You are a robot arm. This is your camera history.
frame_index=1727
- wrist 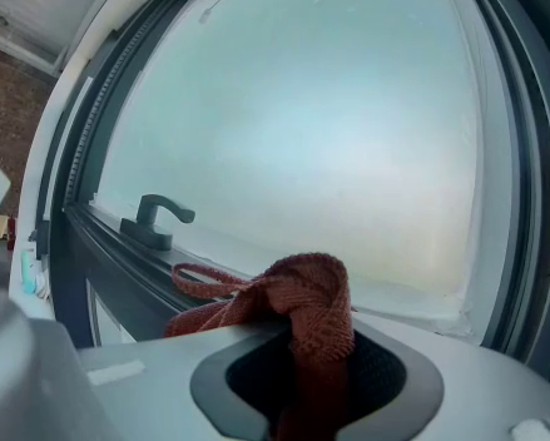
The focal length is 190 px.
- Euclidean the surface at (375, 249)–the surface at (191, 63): 47.9 cm
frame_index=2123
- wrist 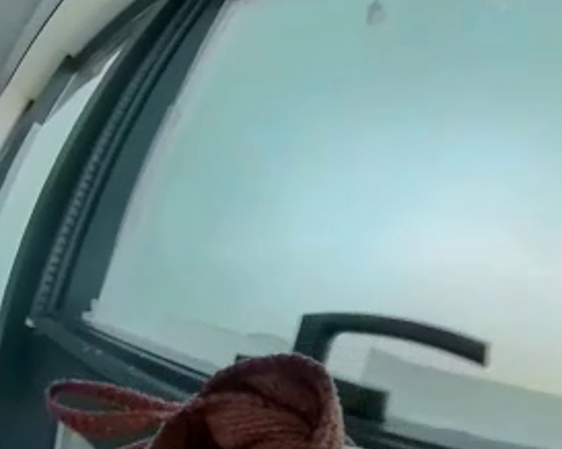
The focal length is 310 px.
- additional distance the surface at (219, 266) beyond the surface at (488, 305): 14.6 cm
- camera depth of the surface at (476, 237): 21.0 cm
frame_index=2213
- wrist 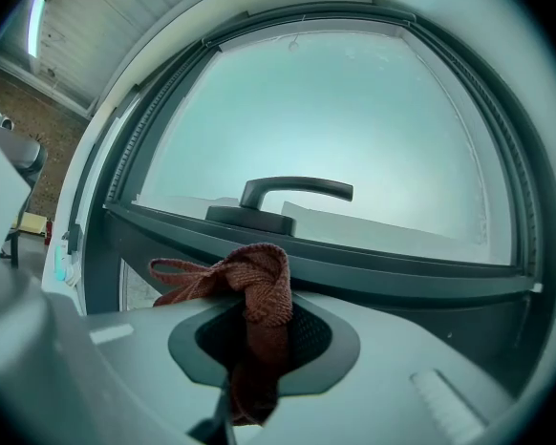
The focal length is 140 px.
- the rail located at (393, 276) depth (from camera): 8.5 cm
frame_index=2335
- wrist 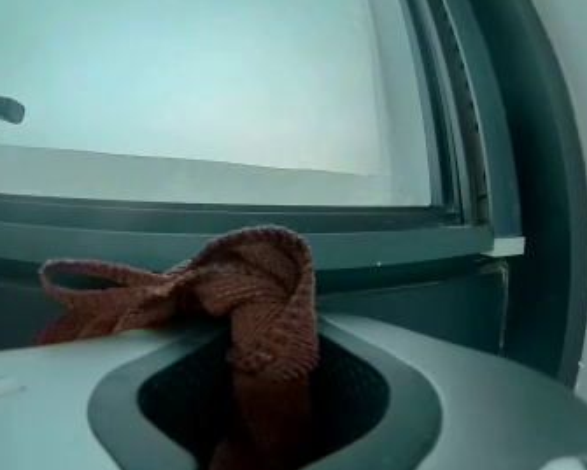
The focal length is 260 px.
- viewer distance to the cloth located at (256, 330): 8.3 cm
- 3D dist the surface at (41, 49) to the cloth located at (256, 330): 26.8 cm
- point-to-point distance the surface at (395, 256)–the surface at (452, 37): 15.8 cm
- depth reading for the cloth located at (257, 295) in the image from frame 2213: 7.8 cm
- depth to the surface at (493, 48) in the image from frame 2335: 13.7 cm
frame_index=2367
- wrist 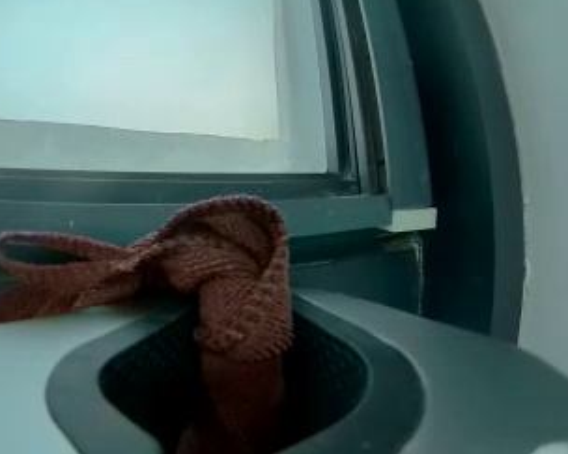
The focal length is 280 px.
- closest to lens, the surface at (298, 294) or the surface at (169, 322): the surface at (169, 322)
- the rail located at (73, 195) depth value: 9.5 cm
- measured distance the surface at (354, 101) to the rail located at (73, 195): 14.7 cm
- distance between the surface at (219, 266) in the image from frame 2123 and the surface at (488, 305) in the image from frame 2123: 25.6 cm
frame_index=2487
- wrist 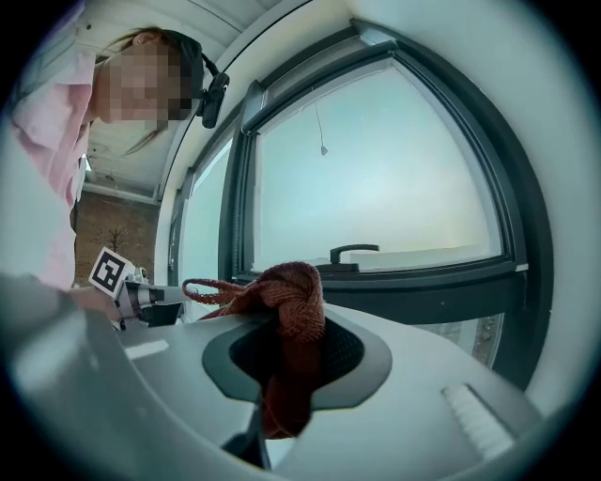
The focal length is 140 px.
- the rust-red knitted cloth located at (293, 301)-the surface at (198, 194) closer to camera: the rust-red knitted cloth located at (293, 301)
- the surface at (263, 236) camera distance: 59.7 cm
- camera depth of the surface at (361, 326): 6.7 cm
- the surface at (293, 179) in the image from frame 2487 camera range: 52.7 cm
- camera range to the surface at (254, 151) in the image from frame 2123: 38.8 cm
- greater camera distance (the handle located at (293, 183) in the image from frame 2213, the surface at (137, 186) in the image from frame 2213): the surface at (137, 186) in the image from frame 2213
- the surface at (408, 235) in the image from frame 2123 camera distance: 23.8 cm
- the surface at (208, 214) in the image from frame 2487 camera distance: 105.7 cm
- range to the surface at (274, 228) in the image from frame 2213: 15.1 cm
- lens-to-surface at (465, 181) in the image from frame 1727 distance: 11.8 cm
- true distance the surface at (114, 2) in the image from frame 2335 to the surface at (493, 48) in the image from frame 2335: 31.1 cm
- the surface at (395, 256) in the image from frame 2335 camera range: 12.1 cm
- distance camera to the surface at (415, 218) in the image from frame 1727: 14.0 cm
